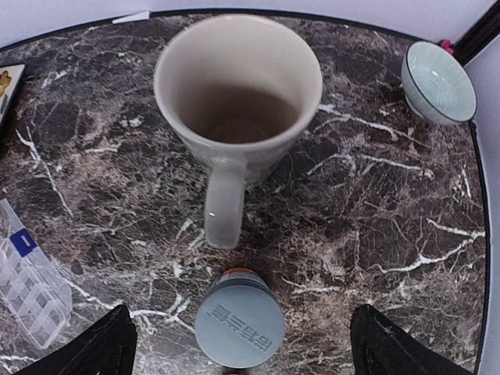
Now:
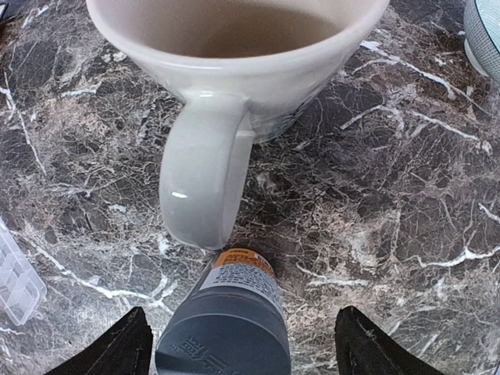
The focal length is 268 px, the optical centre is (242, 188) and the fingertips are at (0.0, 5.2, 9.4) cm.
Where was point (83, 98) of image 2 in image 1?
[106, 155]
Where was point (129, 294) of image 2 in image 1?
[149, 312]
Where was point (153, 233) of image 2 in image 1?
[169, 261]
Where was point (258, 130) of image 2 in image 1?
[248, 179]
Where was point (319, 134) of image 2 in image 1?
[291, 180]
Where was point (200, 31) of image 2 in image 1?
[205, 111]
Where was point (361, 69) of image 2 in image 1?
[320, 128]
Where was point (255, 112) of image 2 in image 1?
[248, 169]
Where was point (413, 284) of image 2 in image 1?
[378, 287]
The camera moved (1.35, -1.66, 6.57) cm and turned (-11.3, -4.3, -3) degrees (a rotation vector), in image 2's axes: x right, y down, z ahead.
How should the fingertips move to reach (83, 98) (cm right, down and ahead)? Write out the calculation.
Match in image 1: (106, 155)
Lens distortion: too large to triangulate
Depth by eye: about 19.8 cm
Right of the camera: about -13.9 cm
Down from the camera: about -7.9 cm
From the fingertips = (right, down, depth) - fingertips = (-13.9, -7.9, 19.8) - (0.0, 5.2, 9.4) = (-13.9, -13.1, 10.4) cm
Would the fingertips close on that exact spot? no
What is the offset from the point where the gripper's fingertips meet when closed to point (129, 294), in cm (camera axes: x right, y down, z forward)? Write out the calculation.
Match in image 1: (149, 312)
Lens distortion: too large to triangulate
Depth by eye: about 19.3 cm
Right of the camera: about -9.2 cm
Down from the camera: about 8.6 cm
From the fingertips = (right, down, depth) - fingertips = (-9.2, 8.6, 19.3) - (0.0, 5.2, 9.4) = (-9.2, 3.4, 9.9) cm
Would the fingertips close on that exact spot? no
